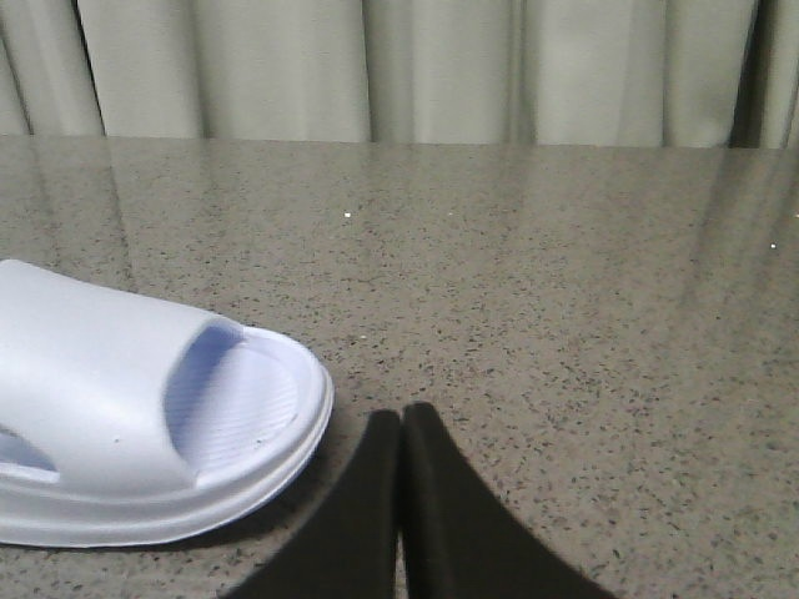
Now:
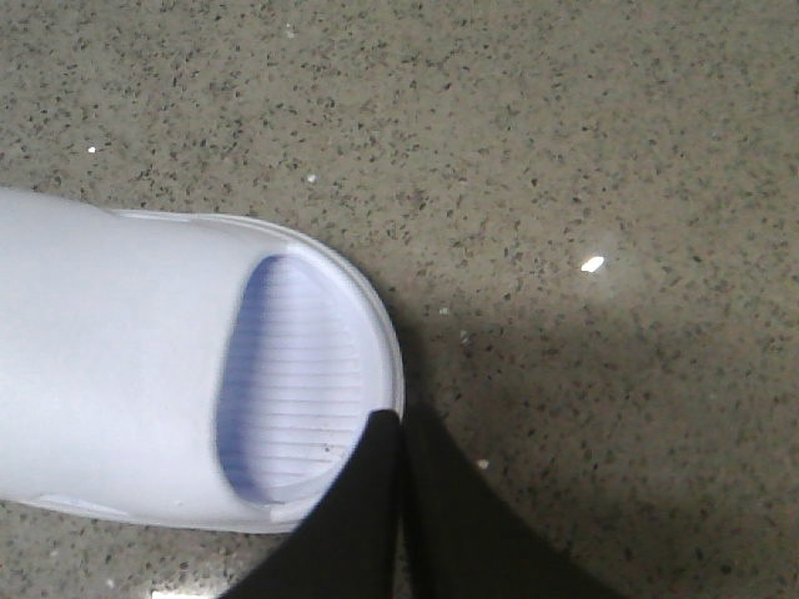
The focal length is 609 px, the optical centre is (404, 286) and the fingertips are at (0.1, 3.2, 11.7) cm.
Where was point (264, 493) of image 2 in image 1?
[195, 466]
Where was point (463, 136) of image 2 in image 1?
[385, 311]
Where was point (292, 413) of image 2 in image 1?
[231, 427]
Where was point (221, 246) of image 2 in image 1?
[188, 311]
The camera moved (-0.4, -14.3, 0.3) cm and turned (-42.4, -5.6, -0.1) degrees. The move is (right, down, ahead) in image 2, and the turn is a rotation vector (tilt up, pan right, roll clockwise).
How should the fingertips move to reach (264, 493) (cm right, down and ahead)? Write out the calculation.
Same point in image 1: (195, 466)
Lens distortion: small
Corrected for the turn = (195, 466) rotated by (42.4, 5.6, 0.1) degrees = (251, -9)
Shift in y = -9 − 493 = -502 px
Pixels from centre = -9 − 286 = -295 px
Depth = (focal length × move down − pixels from centre × move ahead) ÷ shift = (609 × (-14.3) − (-295) × 0.3) ÷ (-502) = (-8708.7 − (-88.5)) ÷ (-502) = -8620.2 ÷ (-502) = 17.2 cm
Right of the camera = (x − centre x) × depth ÷ focal length = (264 − 404) × 17.2 ÷ 609 = -4.0 cm
Down from the camera = (y − centre y) × depth ÷ focal length = (493 − 286) × 17.2 ÷ 609 = 5.8 cm
Offset = (right, down, depth) − fingertips = (-4.0, 5.8, 17.2) − (0.1, 3.2, 11.7) = (-4.1, 2.6, 5.5) cm
Between the fingers? no
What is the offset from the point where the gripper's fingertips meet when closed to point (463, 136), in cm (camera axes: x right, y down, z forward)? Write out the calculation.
Same point in image 1: (385, 311)
Lens distortion: small
Corrected for the turn = (385, 311) rotated by (42.4, 5.6, 0.1) degrees = (452, -227)
Shift in y = -227 − 136 = -363 px
Pixels from centre = -227 − 286 = -513 px
Depth = (focal length × move down − pixels from centre × move ahead) ÷ shift = (609 × (-14.3) − (-513) × 0.3) ÷ (-363) = (-8708.7 − (-153.9)) ÷ (-363) = -8554.8 ÷ (-363) = 23.6 cm
Right of the camera = (x − centre x) × depth ÷ focal length = (463 − 404) × 23.6 ÷ 609 = 2.3 cm
Down from the camera = (y − centre y) × depth ÷ focal length = (136 − 286) × 23.6 ÷ 609 = -5.8 cm
Offset = (right, down, depth) − fingertips = (2.3, -5.8, 23.6) − (0.1, 3.2, 11.7) = (2.2, -9.0, 11.9) cm
Between the fingers? no
